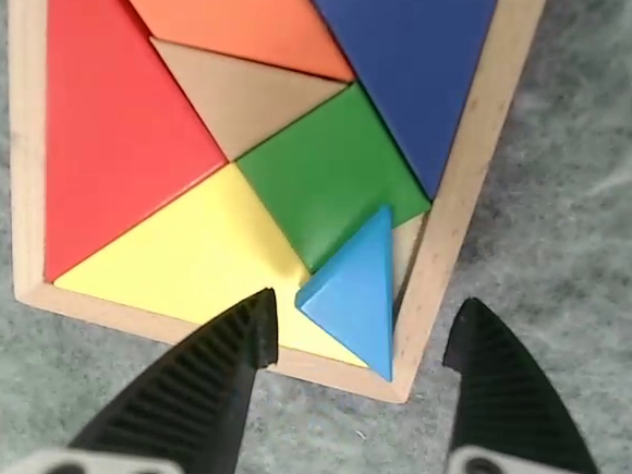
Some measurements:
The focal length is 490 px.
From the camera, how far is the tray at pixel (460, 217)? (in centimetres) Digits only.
13.2
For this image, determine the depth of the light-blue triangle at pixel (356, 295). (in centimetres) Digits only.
14.1
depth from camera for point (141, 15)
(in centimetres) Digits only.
13.0
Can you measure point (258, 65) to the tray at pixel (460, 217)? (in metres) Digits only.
0.066
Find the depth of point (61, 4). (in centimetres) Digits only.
13.3
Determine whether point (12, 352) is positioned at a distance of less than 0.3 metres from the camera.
Yes.
